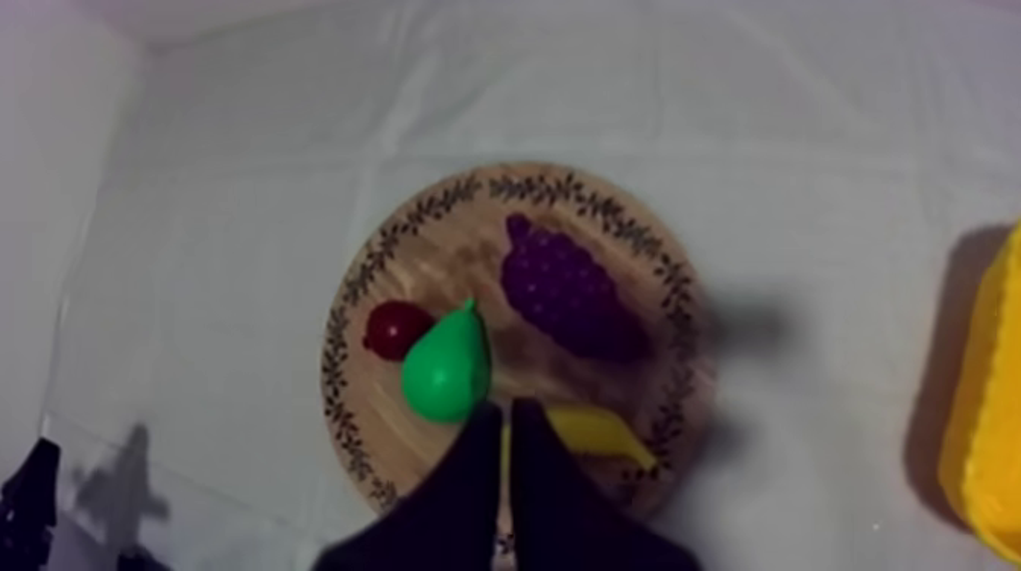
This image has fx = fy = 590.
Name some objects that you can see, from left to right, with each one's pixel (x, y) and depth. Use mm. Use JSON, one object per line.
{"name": "small red toy fruit", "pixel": [392, 327], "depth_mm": 413}
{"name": "round wooden plate", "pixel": [442, 248], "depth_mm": 459}
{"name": "green toy pear", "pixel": [447, 371], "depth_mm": 384}
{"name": "purple toy grapes", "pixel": [553, 283], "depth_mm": 378}
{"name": "yellow toy banana", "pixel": [587, 430], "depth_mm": 366}
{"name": "yellow plastic container", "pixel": [980, 459], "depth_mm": 233}

